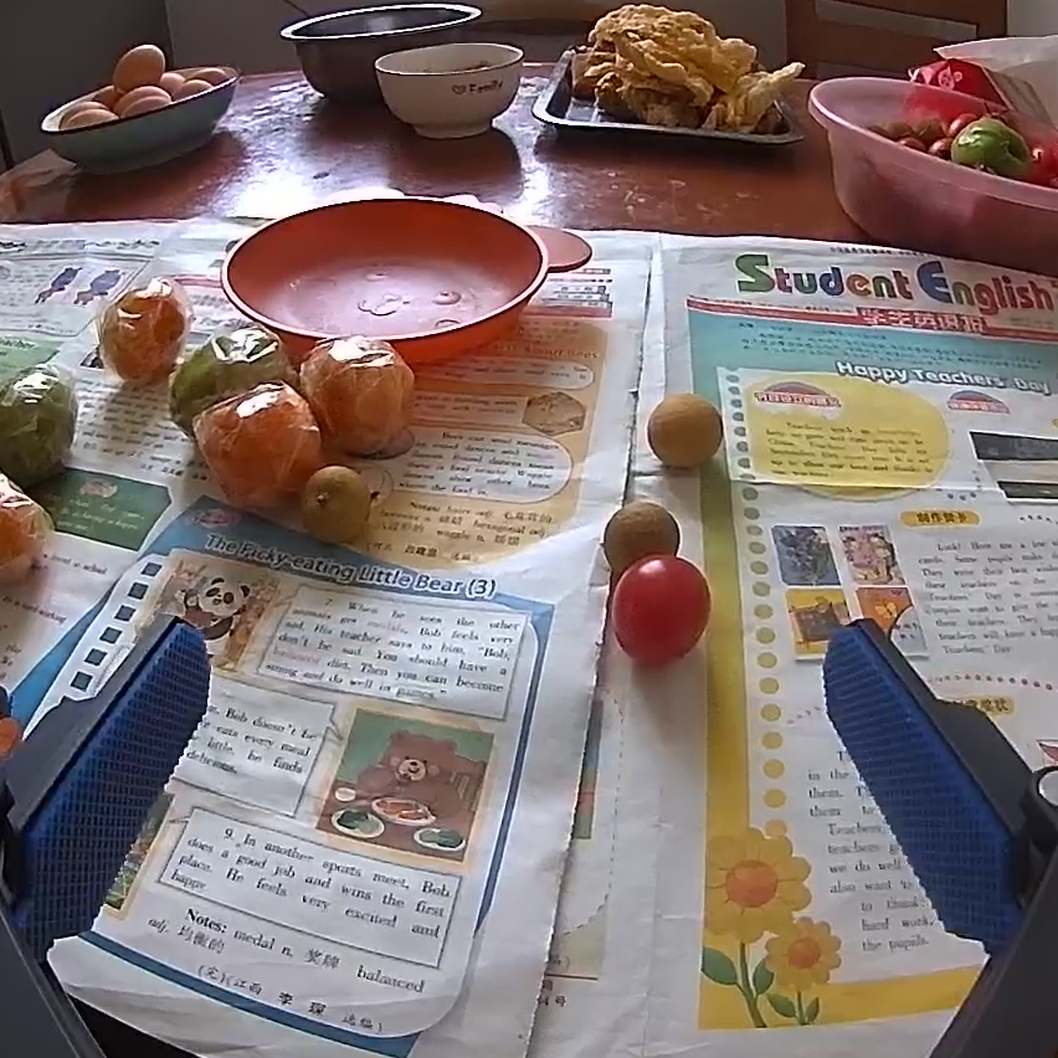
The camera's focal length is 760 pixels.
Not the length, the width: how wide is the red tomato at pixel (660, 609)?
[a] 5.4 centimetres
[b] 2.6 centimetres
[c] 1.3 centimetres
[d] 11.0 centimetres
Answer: b
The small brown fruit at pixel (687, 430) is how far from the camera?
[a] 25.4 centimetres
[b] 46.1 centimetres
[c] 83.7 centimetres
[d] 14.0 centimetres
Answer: a
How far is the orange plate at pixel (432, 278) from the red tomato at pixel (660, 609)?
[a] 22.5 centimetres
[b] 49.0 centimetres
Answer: a
